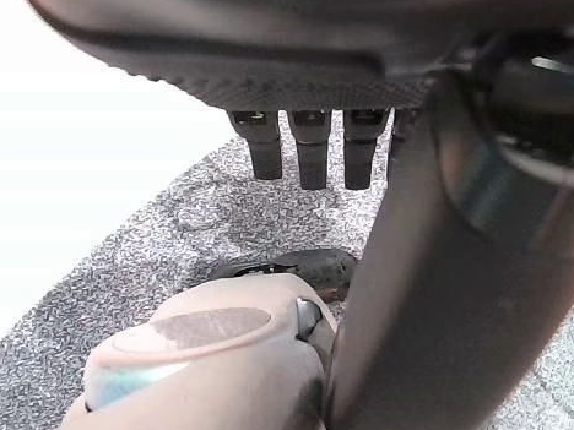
Euclidean distance pixel [242, 164] to pixel [386, 360] (millimeters) ... 421
depth of pixel [386, 360] (millimeters) ... 67
distance between pixel [210, 177] and pixel [225, 165] (millimeters) ... 22
sensor-to-pixel [252, 205] distance (millimeters) ... 467
pixel [210, 177] depth value (millimeters) ... 469
pixel [225, 165] depth (millimeters) ... 471
